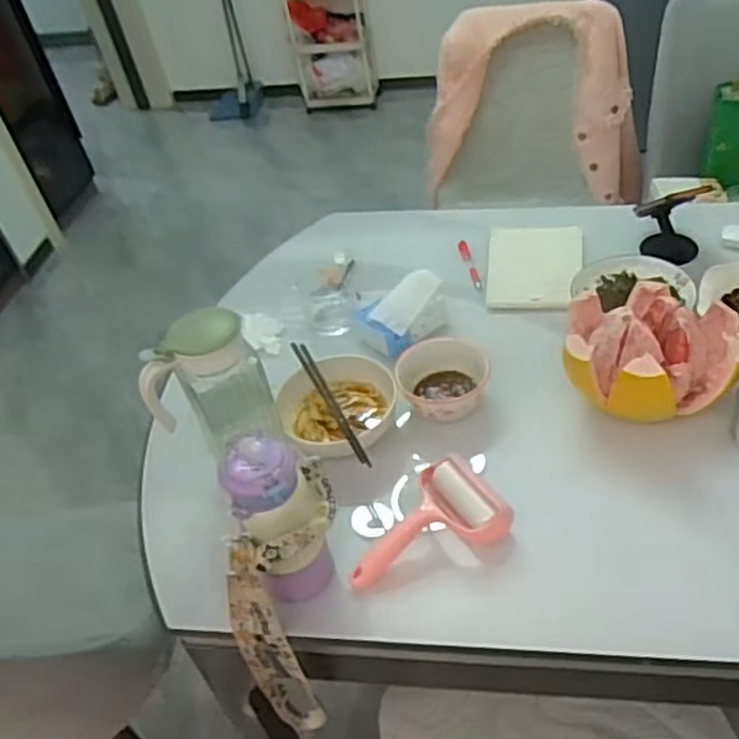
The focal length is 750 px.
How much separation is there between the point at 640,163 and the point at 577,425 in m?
1.052

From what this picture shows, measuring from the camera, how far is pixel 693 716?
36.38 inches

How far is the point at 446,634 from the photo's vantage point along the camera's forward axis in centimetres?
86.1

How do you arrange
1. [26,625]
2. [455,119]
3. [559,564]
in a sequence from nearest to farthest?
[559,564], [26,625], [455,119]

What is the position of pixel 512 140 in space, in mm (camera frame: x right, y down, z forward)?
(333, -533, 1712)

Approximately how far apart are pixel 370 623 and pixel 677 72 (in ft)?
4.617

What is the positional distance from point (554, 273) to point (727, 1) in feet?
2.876

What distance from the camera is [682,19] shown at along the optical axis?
1.567 metres

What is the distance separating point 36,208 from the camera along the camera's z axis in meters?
2.700

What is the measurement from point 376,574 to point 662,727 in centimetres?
44.5

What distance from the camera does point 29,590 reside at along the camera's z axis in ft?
4.678

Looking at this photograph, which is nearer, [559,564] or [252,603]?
[252,603]

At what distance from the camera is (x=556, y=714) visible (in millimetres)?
949

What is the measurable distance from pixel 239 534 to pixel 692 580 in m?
0.531

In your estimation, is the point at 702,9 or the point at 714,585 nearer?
the point at 714,585

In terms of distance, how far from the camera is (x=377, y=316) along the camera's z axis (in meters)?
1.059

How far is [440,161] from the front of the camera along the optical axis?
1.791m

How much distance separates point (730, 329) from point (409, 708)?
0.654 meters

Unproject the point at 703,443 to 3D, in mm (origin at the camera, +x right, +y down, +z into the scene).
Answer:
(416, 92, 891)

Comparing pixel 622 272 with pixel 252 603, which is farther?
pixel 622 272

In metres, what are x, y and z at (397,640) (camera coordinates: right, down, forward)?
(0.033, 0.312, 0.854)

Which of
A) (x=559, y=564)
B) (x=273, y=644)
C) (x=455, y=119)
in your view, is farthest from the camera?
(x=455, y=119)

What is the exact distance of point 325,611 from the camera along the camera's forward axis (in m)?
0.832
